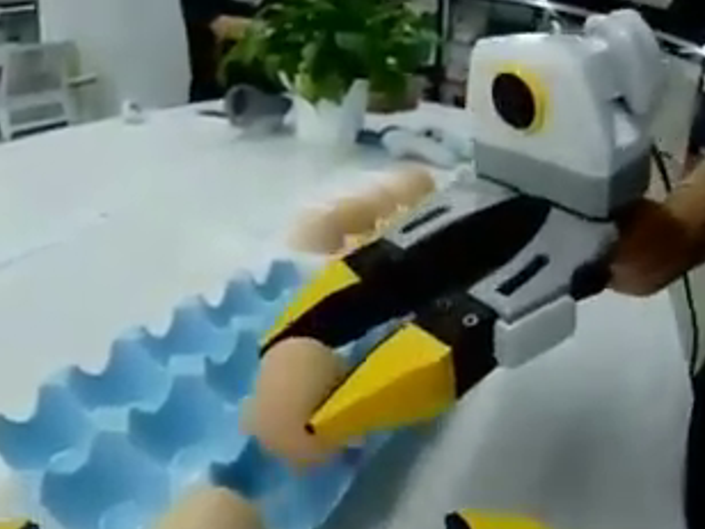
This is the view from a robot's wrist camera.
Operator: How far into the scene is the potted plant at <339, 40>, counting from the camera in cm?
Robot: 73.5 centimetres
Operator: How distant is the surface at <490, 452> from the surface at <131, 156> in cm?
Robot: 69.4 centimetres
Operator: In this picture, how far from the camera is the blue egg tray at <152, 415> in cm?
Robot: 19.3 centimetres
Operator: The surface at <200, 273> and the surface at <131, 156>: how much farther off is the second one in cm?
Robot: 33.1 centimetres
Operator: Compute the depth of the surface at <282, 106> in camera coordinates. Measure in cm.
Robot: 93.9 centimetres
Operator: How far is the potted plant at <339, 40> to the blue egg tray at <152, 415> in cm?
Robot: 69.8 centimetres
Operator: Can you tell how far the surface at <626, 502> is from the camera in cm?
Robot: 21.7 centimetres
